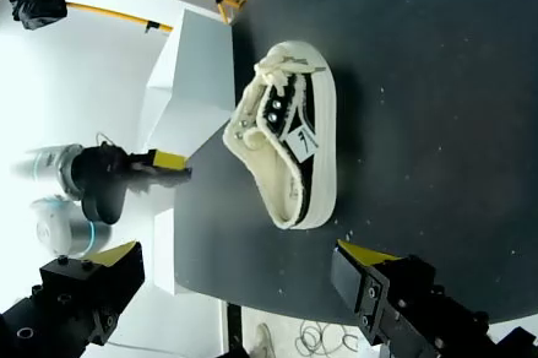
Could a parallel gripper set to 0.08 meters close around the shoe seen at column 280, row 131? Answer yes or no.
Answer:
no
